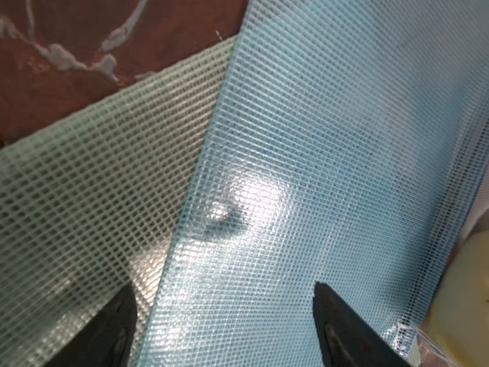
<question>How far is it from the fingertips to the pale green bag near [27, 210]?
A: 1.0 centimetres
B: 8.3 centimetres
C: 4.1 centimetres
D: 2.1 centimetres</question>
<answer>B</answer>
